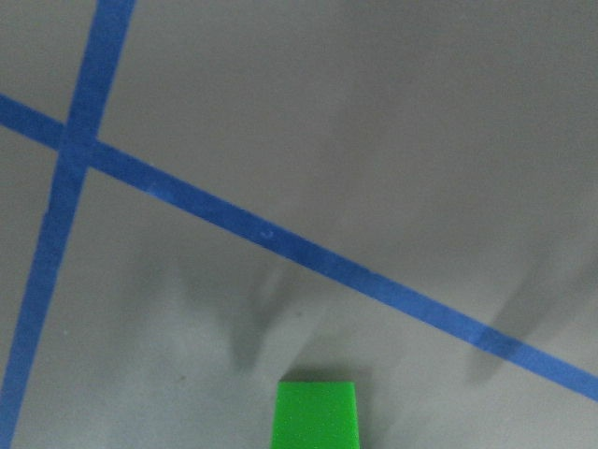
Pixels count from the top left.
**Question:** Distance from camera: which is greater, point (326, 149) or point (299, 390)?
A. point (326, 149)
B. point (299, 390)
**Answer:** B.

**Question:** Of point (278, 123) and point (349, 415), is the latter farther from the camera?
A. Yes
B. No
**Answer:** A.

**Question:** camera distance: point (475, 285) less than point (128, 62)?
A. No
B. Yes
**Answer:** A.

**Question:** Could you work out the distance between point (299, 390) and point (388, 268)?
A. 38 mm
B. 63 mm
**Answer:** B.

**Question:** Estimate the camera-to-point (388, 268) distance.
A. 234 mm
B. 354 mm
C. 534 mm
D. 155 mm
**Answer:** D.

